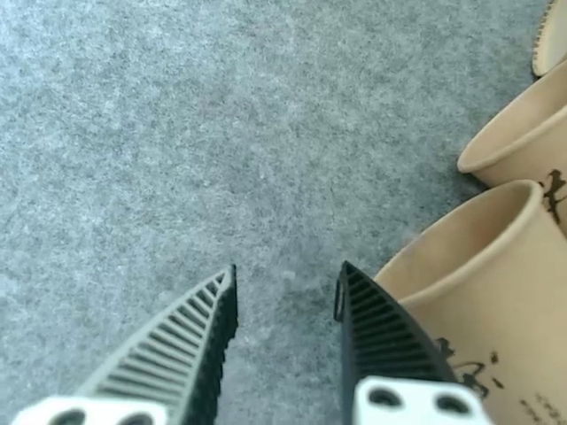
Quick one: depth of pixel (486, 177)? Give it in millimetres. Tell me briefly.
I'd say 156 mm.

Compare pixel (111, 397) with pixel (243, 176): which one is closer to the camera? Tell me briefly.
Closer: pixel (111, 397)

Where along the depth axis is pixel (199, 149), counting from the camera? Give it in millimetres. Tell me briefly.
179 mm, roughly.

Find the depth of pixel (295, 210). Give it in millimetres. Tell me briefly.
Looks like 175 mm.

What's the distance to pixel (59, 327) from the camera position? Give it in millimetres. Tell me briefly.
The camera is 160 mm from pixel (59, 327).

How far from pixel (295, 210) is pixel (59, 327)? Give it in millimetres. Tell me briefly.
It's about 107 mm.

